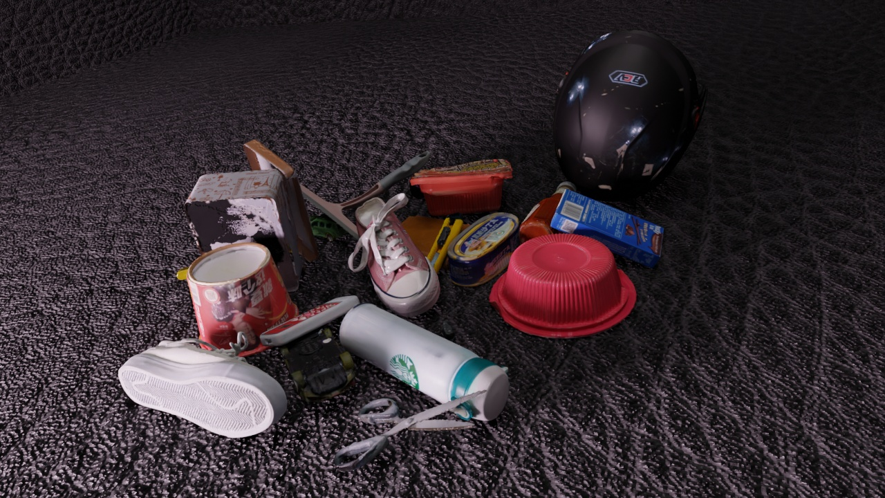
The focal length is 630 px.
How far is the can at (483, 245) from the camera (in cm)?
94.6
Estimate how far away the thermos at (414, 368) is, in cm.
72.2
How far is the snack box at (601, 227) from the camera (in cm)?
92.7
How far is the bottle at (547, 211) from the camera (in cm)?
101.0
